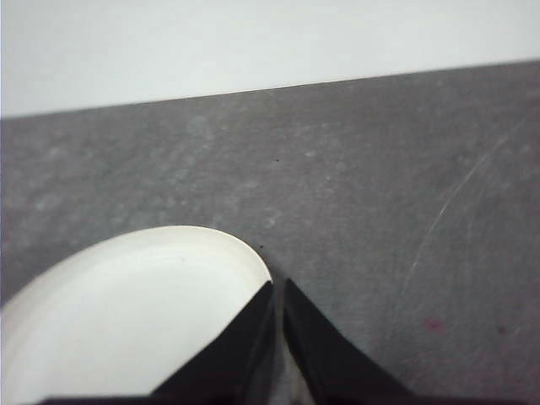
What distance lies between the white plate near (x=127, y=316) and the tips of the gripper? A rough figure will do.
20 cm
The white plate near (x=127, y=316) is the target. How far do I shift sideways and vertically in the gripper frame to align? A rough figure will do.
left by 11 cm, then down by 11 cm
